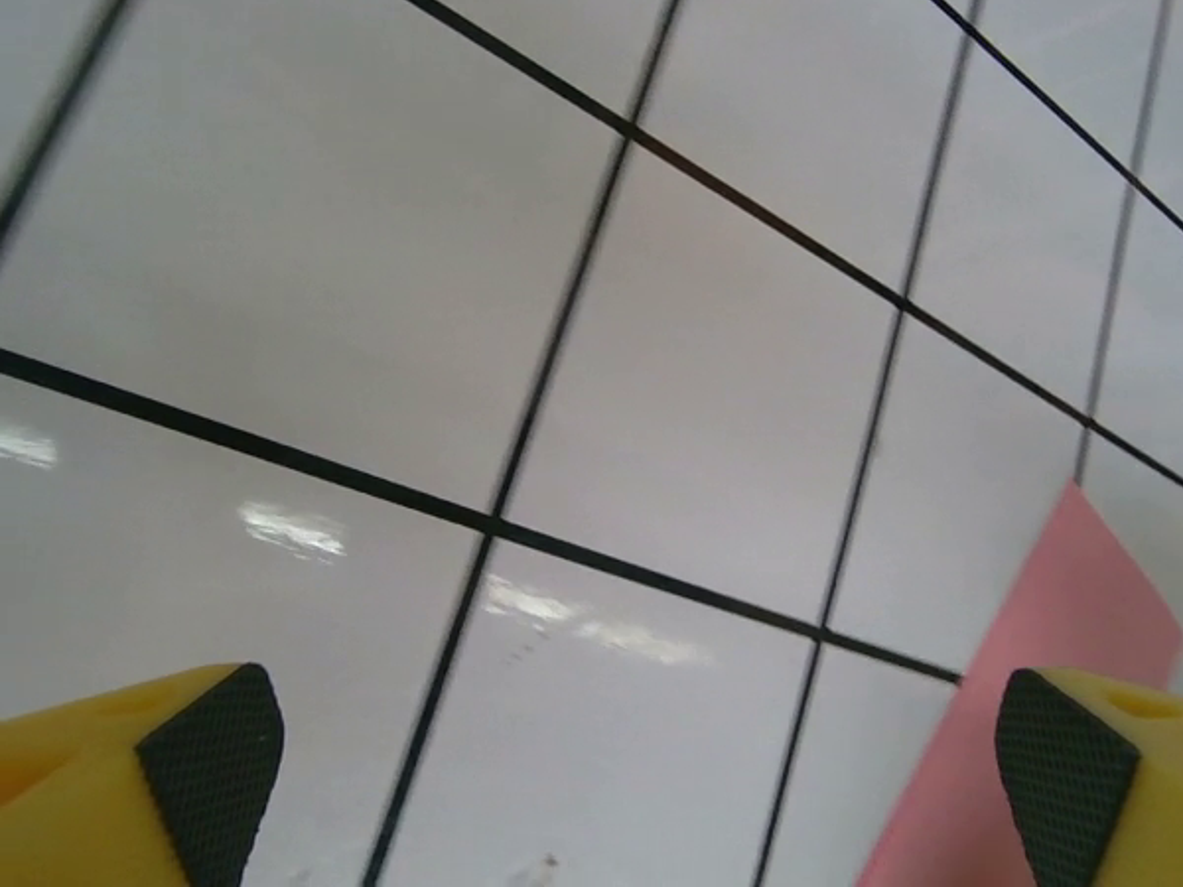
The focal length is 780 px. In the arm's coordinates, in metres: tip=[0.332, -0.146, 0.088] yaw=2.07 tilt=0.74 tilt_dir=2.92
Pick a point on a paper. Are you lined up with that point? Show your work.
Paper: at (1047, 610)
Going straight down, the gripper lands at: (438, 604)
Error right in the image ≈ 0.207 m
Error up in the image ≈ -0.019 m
Image right, in the arm's axes = (cos(yaw), sin(yaw)) = (cos(2.07), sin(2.07)) = (-0.479, 0.878)
Image up, in the arm's axes = (-sin(yaw), cos(yaw)) = (-0.878, -0.479)
Move = error right * image right + error up * image up = 0.207 * (-0.479, 0.878) + (-0.019) * (-0.878, -0.479) = (-0.082, 0.191) m
Goal = tip + move = (0.332, -0.146) + (-0.082, 0.191) = (0.250, 0.045) m
Length of the move = sqrt((-0.082)^2 + 0.191^2) = 0.208 m
Lined up (within 0.02 m)? 0.208 >= 0.02, so no
